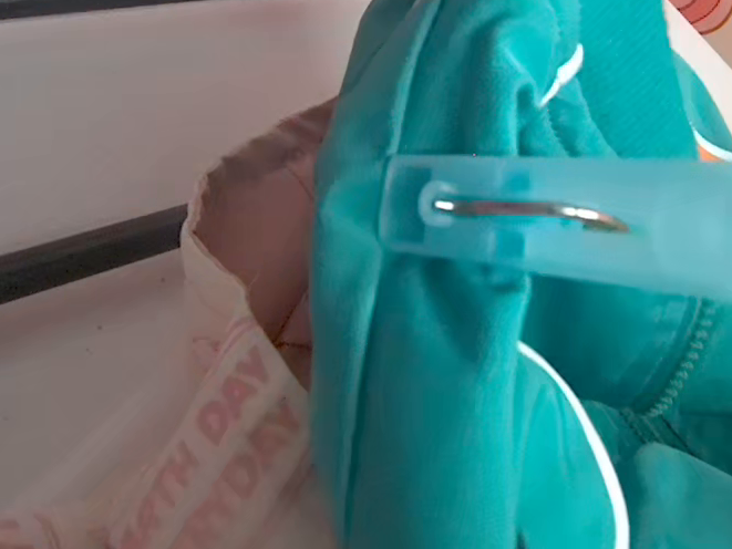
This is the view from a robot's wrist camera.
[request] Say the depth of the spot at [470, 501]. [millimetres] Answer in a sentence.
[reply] Seen from the camera, the spot at [470, 501] lies at a depth of 77 mm.
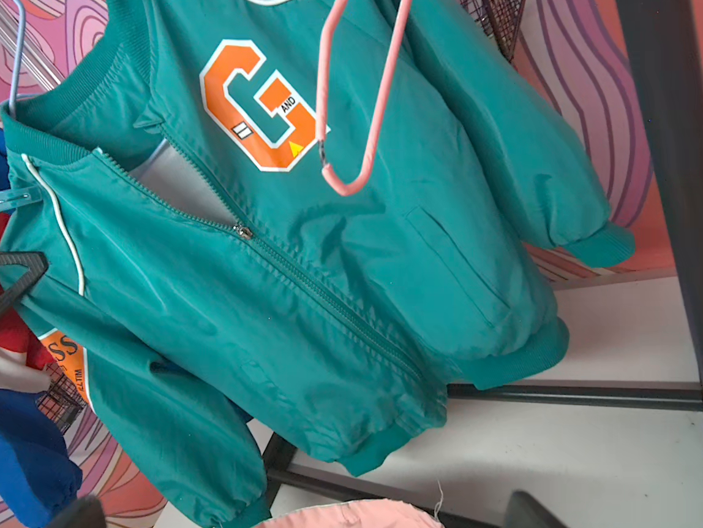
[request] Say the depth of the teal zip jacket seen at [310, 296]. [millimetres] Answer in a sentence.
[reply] Seen from the camera, the teal zip jacket seen at [310, 296] lies at a depth of 387 mm.
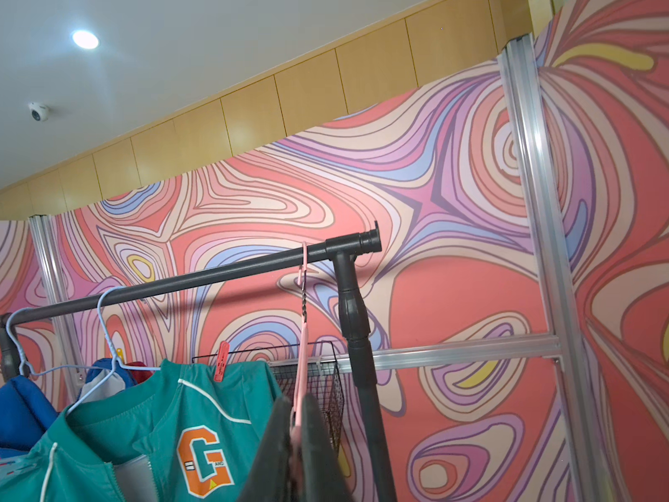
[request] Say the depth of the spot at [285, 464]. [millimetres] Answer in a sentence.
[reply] Seen from the camera, the spot at [285, 464] lies at a depth of 65 mm.
